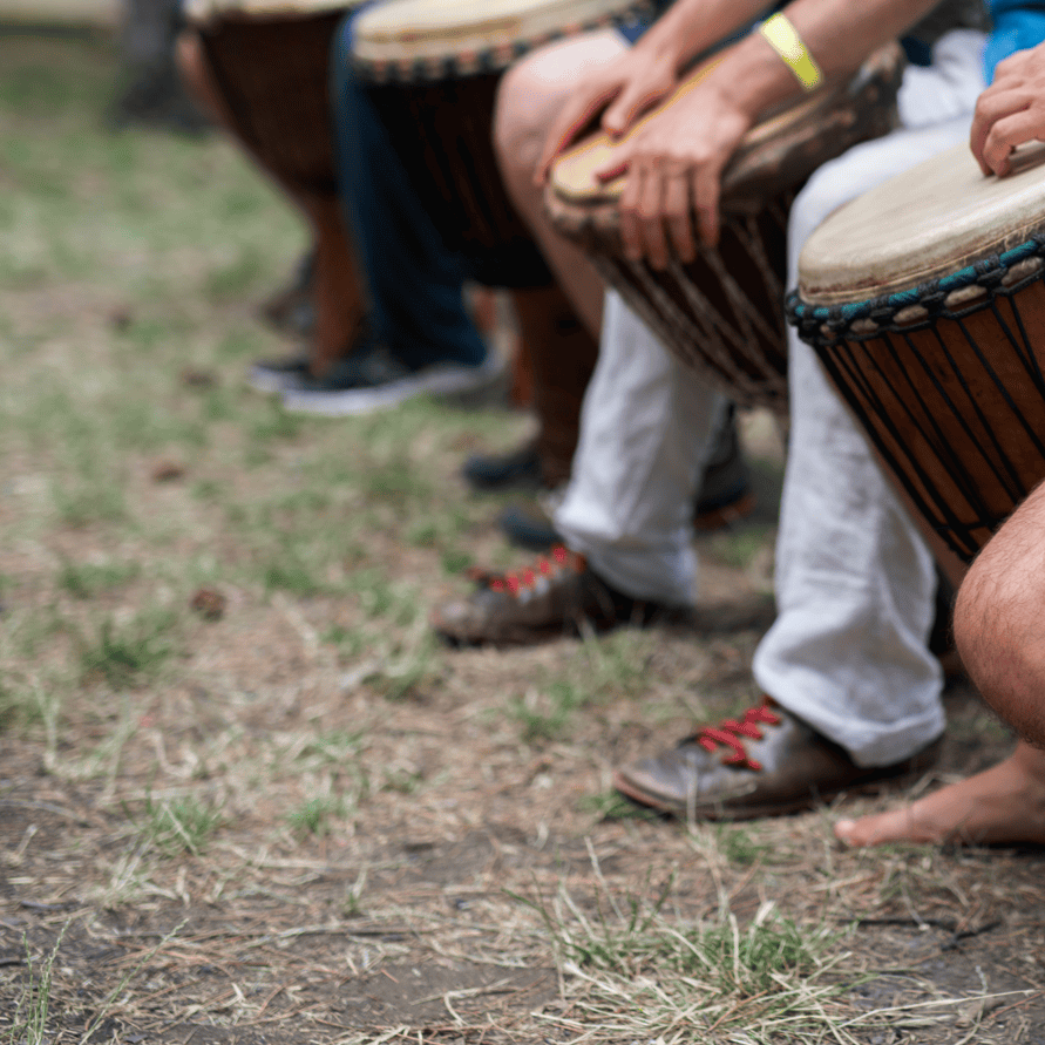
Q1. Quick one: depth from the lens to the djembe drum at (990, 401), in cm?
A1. 149.3 cm.

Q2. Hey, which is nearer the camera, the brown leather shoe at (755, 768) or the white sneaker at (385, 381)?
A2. The brown leather shoe.

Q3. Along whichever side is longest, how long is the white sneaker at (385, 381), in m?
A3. 0.290 m.

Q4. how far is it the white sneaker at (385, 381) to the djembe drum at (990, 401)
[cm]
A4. 151.3 cm.

